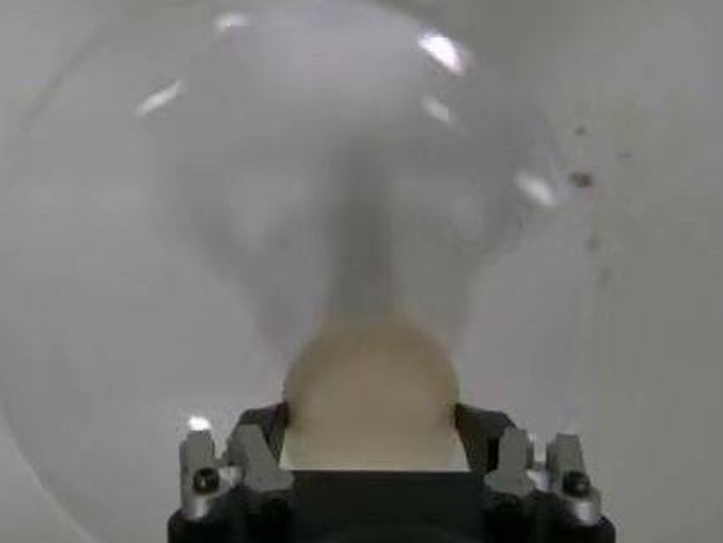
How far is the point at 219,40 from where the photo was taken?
0.953ft

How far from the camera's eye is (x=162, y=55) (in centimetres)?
28.5

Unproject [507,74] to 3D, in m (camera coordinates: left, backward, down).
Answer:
(-0.085, -0.336, -0.115)

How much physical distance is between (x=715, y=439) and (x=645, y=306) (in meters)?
0.10

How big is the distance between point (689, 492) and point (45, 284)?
15.51 inches

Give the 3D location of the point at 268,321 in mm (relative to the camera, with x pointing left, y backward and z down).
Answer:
(50, -302, 27)

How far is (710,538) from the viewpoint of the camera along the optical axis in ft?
1.16

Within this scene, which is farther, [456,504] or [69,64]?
[69,64]

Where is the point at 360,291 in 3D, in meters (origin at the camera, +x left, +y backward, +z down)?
(0.001, -0.311, 0.011)

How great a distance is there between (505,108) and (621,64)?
0.320 feet

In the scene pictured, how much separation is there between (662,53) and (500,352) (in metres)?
0.21

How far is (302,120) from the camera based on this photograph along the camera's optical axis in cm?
30.5

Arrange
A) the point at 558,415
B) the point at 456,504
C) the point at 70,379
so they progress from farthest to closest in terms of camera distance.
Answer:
1. the point at 558,415
2. the point at 70,379
3. the point at 456,504

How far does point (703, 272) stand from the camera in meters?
0.36

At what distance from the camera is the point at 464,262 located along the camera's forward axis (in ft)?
1.04

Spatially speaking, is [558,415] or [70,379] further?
[558,415]

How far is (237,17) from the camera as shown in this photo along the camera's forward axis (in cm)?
29.0

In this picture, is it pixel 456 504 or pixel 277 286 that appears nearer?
pixel 456 504

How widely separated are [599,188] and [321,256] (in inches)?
6.86

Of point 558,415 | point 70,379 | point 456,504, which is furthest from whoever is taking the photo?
point 558,415

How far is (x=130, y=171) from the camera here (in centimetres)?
28.7

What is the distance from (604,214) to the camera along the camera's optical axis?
0.35 m

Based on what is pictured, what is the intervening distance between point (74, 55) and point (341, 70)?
141 millimetres
